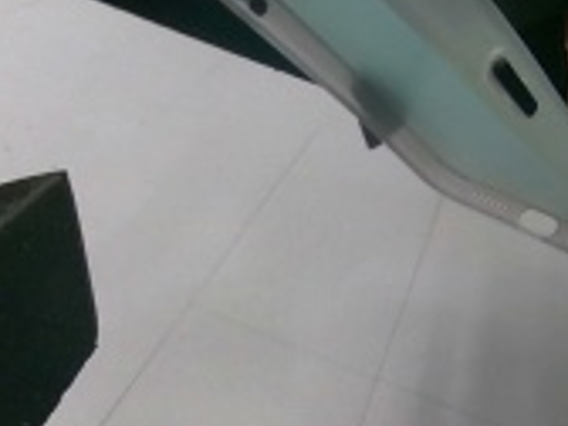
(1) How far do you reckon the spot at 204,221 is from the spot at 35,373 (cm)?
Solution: ~31.3 centimeters
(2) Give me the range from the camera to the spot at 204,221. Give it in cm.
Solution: ~39.5 centimeters
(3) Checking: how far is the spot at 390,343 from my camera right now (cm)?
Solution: ~34.8 centimeters
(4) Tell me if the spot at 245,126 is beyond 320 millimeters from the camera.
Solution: Yes
